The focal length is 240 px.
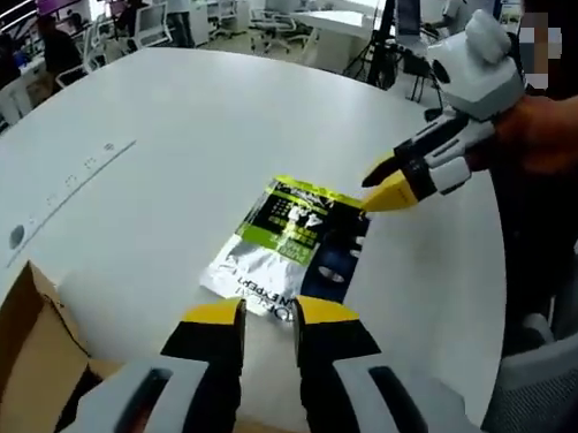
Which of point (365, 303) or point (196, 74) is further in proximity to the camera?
point (196, 74)

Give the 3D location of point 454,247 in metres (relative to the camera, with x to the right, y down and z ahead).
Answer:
(0.200, 0.042, 0.244)

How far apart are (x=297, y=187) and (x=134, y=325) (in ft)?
0.726

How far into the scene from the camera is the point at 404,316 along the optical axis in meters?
0.195

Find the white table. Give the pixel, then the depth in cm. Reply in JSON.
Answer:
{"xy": [182, 113], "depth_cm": 35.7}

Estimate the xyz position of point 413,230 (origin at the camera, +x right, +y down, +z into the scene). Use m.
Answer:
(0.143, 0.019, 0.254)

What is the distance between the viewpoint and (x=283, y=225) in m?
0.241

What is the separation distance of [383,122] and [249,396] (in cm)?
43.8

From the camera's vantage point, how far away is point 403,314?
196 millimetres

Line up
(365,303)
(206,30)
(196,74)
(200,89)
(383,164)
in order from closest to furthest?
(365,303), (383,164), (200,89), (196,74), (206,30)

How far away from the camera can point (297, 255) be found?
22.3 cm

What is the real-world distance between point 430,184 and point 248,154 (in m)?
0.220

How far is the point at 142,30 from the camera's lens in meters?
1.716

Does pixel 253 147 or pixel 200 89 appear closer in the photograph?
pixel 253 147

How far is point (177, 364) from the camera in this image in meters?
0.057

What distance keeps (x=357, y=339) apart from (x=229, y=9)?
4.842 metres

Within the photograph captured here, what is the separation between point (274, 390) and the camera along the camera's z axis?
0.498ft

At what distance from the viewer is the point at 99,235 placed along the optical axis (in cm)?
20.7
